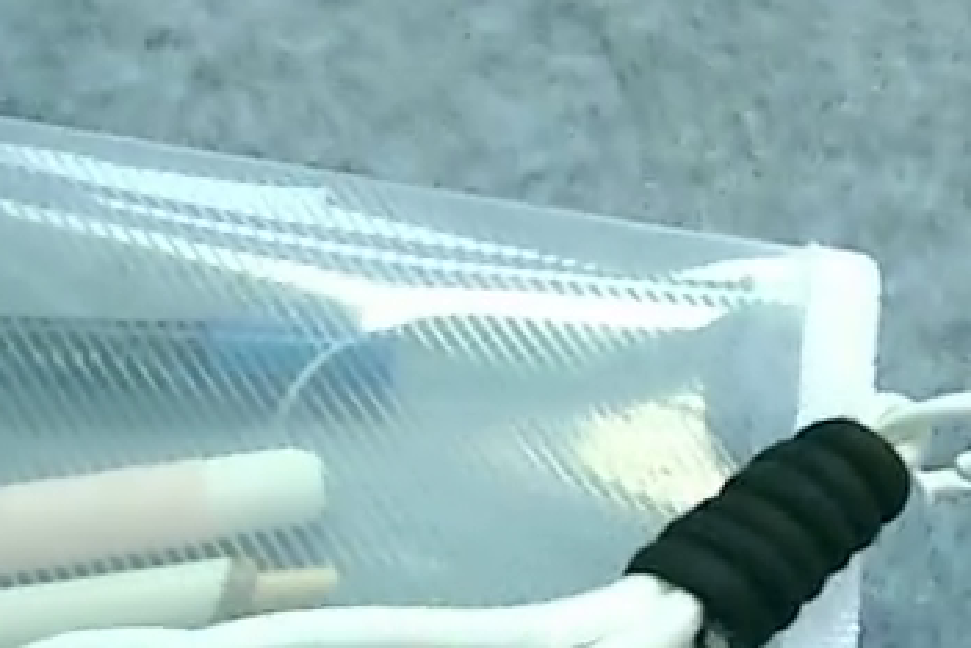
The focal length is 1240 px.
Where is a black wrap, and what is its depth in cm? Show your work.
Position in the image: (773, 530)
Opposite edges: (732, 477), (820, 590)
Size in pixels = sqrt((820 - 732)^2 + (590 - 477)^2) = 143 px
Physical size: about 1.7 cm
Distance = focal length * physical size / size in pixels = 1240 * 1.7 / 143 = 14.7 cm
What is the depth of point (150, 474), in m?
0.174
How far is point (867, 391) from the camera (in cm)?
17.9
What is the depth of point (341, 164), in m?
0.201
